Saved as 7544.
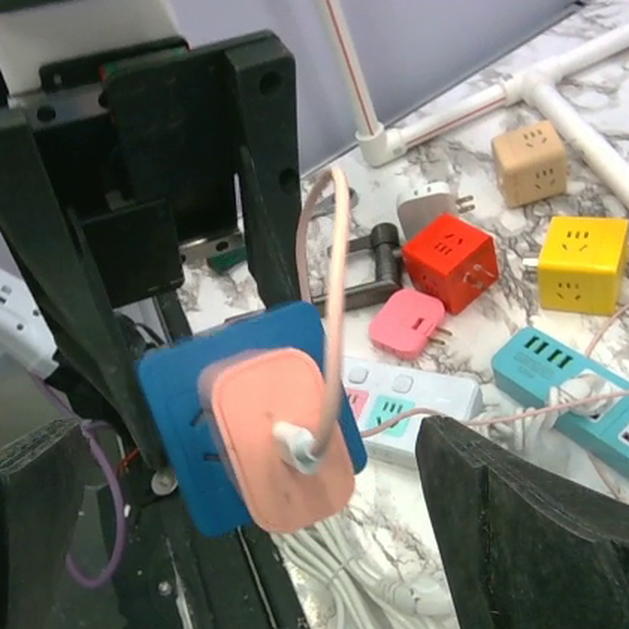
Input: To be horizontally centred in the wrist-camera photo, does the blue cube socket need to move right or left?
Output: right
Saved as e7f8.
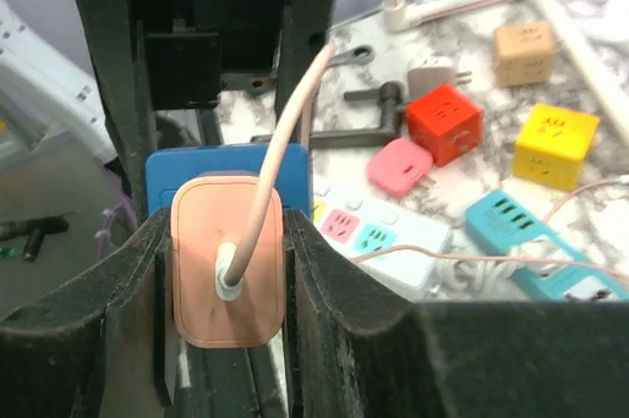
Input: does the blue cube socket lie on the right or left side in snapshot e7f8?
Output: left
